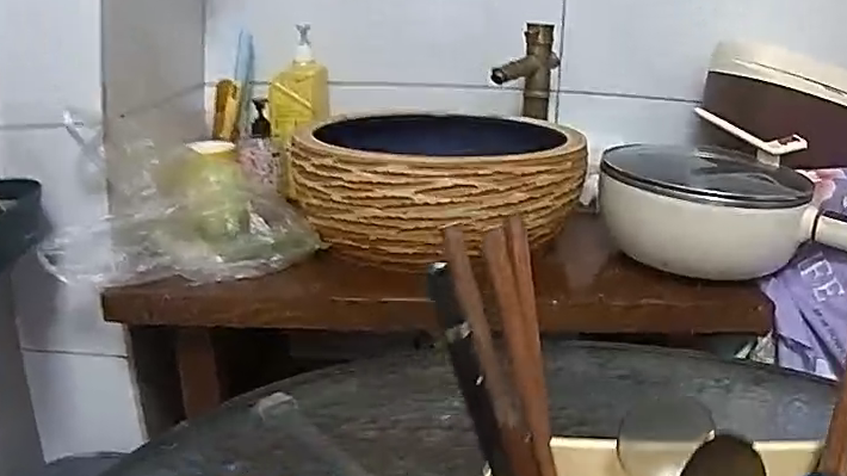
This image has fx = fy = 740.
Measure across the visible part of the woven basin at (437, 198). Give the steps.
Real span ≈ 36.6 cm
Edge pixels: (283, 189), (579, 195)
Apparent span = √((579 − 283)² + (195 − 189)²) = 296 px
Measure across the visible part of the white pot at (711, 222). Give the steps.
Real span ≈ 26.5 cm
Edge pixels: (598, 198), (809, 232)
Apparent span = √((809 − 598)² + (232 − 198)²) = 214 px
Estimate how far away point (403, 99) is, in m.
1.173
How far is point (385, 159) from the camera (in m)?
0.784
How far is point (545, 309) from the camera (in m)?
0.805
